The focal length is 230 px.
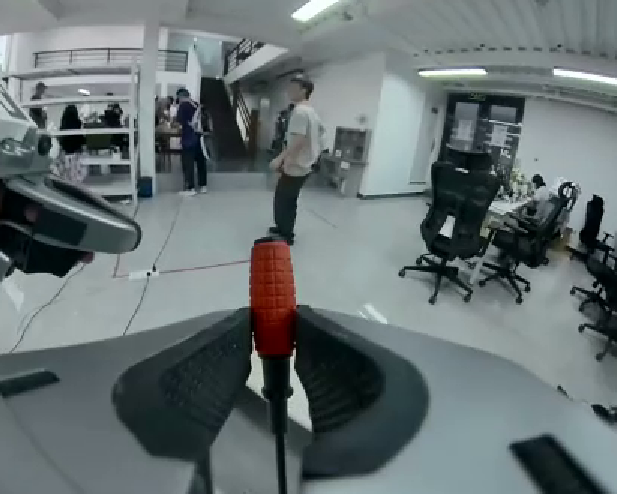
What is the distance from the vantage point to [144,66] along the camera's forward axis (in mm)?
1838

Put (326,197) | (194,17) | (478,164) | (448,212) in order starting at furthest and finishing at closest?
(326,197) > (194,17) > (448,212) > (478,164)

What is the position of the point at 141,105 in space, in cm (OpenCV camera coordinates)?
(-215.6, -175.4, 208.2)

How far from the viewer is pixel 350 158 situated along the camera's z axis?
12.113 ft

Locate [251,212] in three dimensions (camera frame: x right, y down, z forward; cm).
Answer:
(-71.1, -42.0, 275.2)

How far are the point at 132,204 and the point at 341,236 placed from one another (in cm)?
257.6

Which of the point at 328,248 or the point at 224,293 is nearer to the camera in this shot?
the point at 224,293

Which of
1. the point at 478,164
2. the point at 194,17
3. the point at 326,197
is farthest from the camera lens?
the point at 326,197

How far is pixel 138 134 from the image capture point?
2.247 meters

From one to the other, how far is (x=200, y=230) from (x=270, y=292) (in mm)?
2308

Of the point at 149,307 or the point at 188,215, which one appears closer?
the point at 149,307

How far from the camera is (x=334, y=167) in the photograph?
3854 mm

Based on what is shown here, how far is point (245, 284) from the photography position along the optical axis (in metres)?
1.626

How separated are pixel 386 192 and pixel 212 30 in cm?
395.3

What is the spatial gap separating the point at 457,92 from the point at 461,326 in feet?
15.473

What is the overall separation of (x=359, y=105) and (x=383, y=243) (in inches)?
97.04

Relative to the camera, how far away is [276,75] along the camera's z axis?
4.307m

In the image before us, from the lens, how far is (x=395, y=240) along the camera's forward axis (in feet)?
8.543

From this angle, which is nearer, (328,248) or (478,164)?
(478,164)

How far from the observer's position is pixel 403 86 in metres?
3.172

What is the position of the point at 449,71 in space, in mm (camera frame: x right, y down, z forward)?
(2156, -2382, 2436)

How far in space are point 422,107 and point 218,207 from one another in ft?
13.477

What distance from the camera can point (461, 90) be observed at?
3.446 metres
